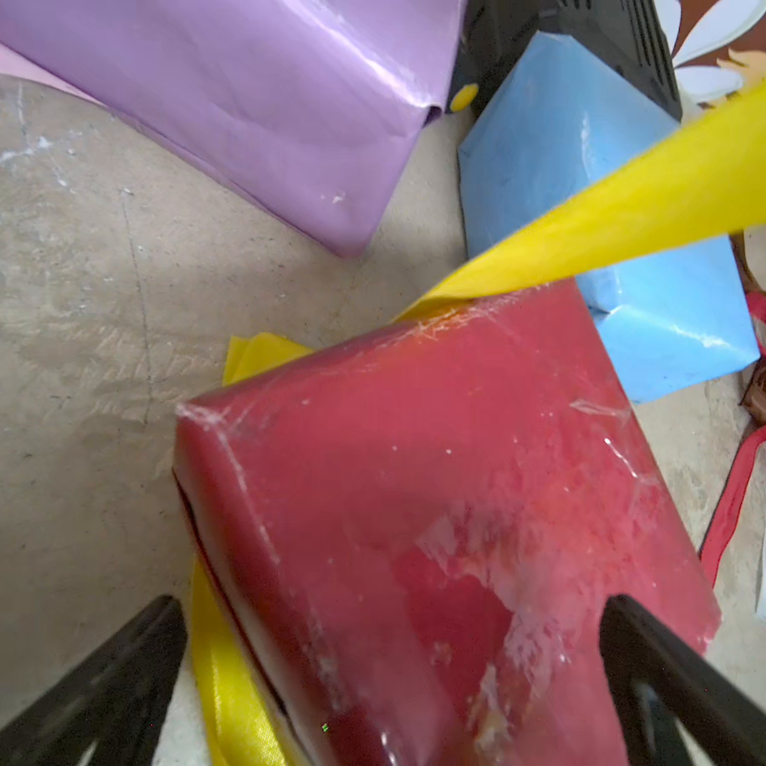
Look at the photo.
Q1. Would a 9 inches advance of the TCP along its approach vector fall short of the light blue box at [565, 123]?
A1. No.

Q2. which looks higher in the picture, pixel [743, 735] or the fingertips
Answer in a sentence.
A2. In the picture, the fingertips appear higher than pixel [743, 735].

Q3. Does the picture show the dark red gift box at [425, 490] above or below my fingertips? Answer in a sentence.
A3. The dark red gift box at [425, 490] appears above the fingertips in the picture.

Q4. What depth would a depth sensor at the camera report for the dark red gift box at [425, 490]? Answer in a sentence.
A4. The estimated depth of the dark red gift box at [425, 490] from the camera is 3.7 inches.

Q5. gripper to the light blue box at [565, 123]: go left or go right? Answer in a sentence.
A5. Relative to the end effector, the light blue box at [565, 123] falls on the right.

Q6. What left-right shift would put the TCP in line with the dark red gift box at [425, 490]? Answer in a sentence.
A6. With respect to the gripper tips, the lateral displacement of the dark red gift box at [425, 490] is 0.2 inches to the right.

